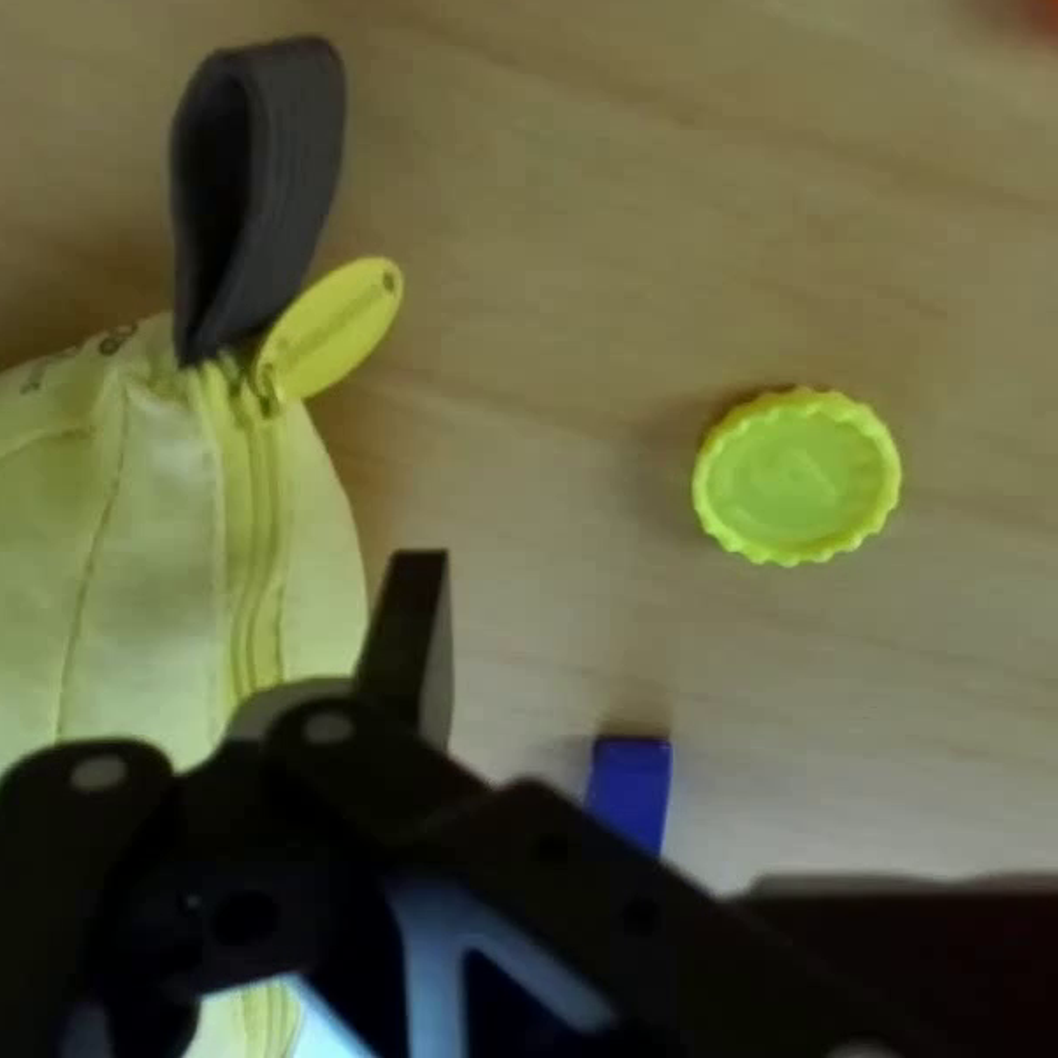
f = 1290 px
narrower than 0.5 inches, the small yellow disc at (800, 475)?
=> No
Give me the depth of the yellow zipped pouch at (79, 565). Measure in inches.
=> About 6.7 inches
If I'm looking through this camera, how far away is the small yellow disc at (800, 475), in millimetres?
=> About 201 millimetres
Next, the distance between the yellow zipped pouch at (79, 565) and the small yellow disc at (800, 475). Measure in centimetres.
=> About 10.6 centimetres
